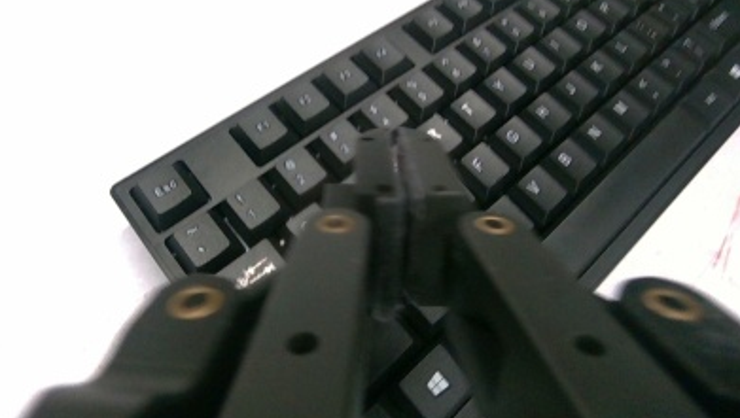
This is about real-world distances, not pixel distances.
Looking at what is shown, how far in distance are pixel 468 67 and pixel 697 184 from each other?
0.365ft

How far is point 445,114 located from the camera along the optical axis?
155 mm

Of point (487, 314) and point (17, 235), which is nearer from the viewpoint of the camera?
point (487, 314)

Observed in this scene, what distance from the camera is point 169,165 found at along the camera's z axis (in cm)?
13.3

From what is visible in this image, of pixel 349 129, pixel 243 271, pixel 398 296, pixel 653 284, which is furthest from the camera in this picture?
pixel 349 129

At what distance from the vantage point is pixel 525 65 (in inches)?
6.49

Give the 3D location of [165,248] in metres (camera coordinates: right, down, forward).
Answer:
(-0.063, 0.012, 0.124)

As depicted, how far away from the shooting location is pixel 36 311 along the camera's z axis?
0.128 metres

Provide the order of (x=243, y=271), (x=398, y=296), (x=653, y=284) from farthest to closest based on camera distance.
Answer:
(x=243, y=271), (x=398, y=296), (x=653, y=284)

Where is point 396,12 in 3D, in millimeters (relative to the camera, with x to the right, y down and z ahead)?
(13, -98, 202)

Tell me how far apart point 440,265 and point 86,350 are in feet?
0.374

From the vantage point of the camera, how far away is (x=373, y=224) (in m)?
0.084

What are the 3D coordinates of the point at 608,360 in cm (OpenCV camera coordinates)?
(3.0, 1.9, 5.2)

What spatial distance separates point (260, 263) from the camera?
0.402 ft

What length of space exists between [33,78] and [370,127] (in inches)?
5.56

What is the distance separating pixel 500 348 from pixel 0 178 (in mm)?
176

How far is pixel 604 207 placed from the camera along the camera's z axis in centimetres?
14.6

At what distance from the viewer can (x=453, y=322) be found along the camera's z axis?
0.271 feet

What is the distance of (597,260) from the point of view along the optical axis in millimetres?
140

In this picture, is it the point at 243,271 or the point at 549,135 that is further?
the point at 549,135

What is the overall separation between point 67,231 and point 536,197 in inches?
6.39

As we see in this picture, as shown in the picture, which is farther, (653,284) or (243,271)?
(243,271)

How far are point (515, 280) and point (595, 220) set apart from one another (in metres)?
0.096
